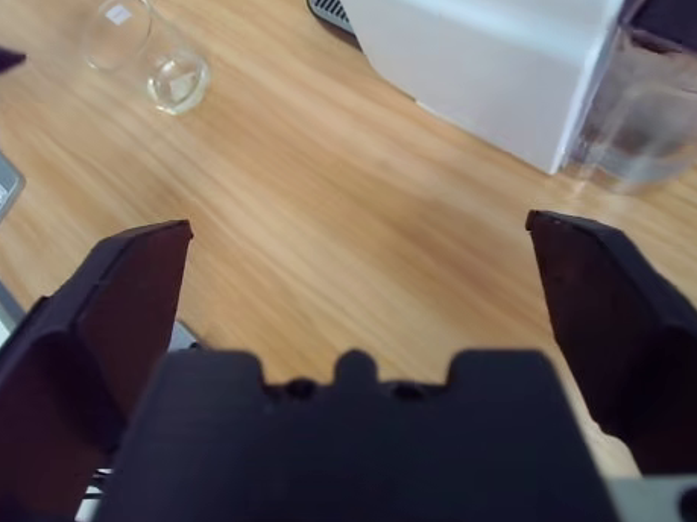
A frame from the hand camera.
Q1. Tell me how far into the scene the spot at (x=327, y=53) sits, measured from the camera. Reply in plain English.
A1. The estimated depth of the spot at (x=327, y=53) from the camera is 401 mm.

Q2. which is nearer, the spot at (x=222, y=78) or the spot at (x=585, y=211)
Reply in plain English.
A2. Between the spot at (x=222, y=78) and the spot at (x=585, y=211), the lens is nearest to the spot at (x=585, y=211).

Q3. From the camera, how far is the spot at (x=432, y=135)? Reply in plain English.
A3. The range from the camera to the spot at (x=432, y=135) is 358 mm.

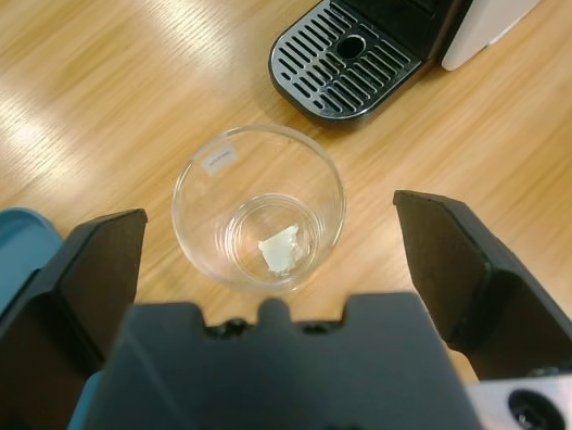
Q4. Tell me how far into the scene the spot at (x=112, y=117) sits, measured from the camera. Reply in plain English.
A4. The estimated depth of the spot at (x=112, y=117) from the camera is 246 mm.

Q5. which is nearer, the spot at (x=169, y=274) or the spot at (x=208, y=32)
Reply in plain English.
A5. Between the spot at (x=169, y=274) and the spot at (x=208, y=32), the lens is nearest to the spot at (x=169, y=274).

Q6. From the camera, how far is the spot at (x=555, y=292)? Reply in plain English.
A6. The range from the camera to the spot at (x=555, y=292) is 192 mm.

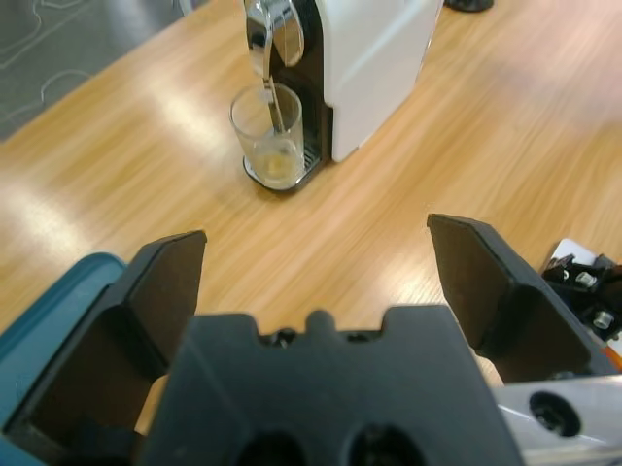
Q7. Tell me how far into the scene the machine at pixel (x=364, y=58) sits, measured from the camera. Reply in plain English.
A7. The estimated depth of the machine at pixel (x=364, y=58) from the camera is 276 mm.

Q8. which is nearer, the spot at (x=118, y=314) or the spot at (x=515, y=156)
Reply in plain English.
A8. Between the spot at (x=118, y=314) and the spot at (x=515, y=156), the lens is nearest to the spot at (x=118, y=314).

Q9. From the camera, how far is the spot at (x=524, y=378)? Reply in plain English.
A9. The range from the camera to the spot at (x=524, y=378) is 74 mm.

